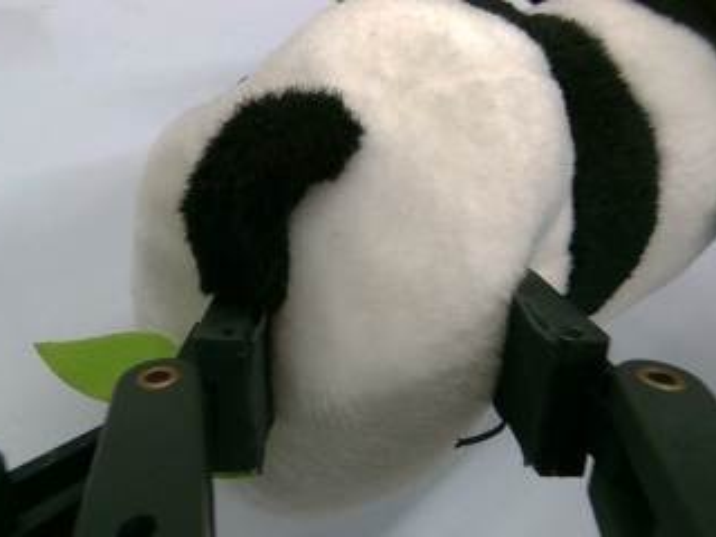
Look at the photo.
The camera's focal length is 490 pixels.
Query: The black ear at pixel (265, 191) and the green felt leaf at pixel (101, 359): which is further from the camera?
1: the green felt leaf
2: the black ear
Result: 1: the green felt leaf
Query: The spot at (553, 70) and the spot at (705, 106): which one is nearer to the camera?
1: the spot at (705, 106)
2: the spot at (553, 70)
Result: 2: the spot at (553, 70)
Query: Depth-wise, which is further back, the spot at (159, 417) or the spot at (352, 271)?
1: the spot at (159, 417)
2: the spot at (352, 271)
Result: 2: the spot at (352, 271)
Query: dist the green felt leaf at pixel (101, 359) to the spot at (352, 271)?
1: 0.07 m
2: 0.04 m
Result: 1: 0.07 m
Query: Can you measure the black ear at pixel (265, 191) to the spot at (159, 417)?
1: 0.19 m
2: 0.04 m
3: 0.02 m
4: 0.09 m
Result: 2: 0.04 m
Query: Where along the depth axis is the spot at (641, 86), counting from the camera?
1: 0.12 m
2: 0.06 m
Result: 1: 0.12 m
